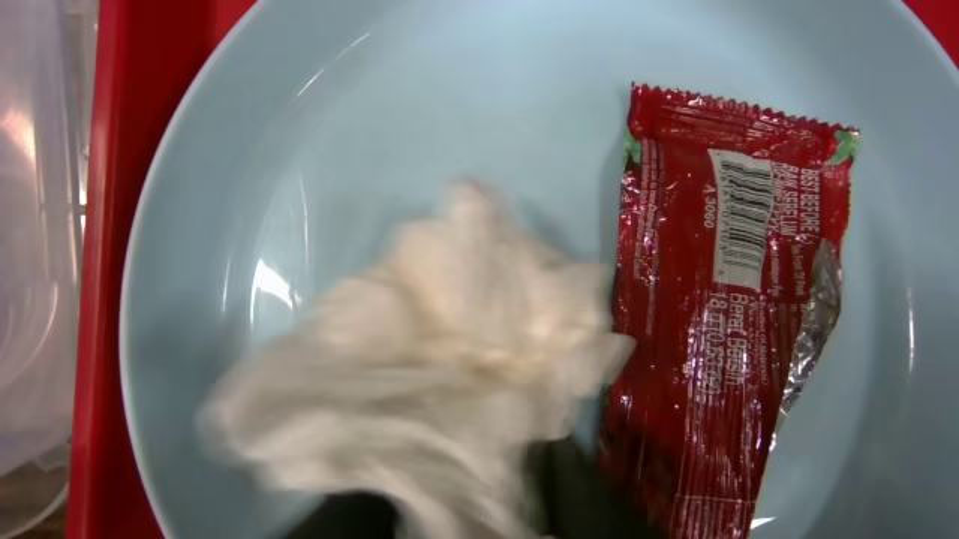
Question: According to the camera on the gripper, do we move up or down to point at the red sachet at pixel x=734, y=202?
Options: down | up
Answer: up

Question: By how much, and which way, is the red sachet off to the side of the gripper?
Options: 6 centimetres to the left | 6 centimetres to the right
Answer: 6 centimetres to the right

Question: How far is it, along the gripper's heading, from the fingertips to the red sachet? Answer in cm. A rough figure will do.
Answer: 4 centimetres

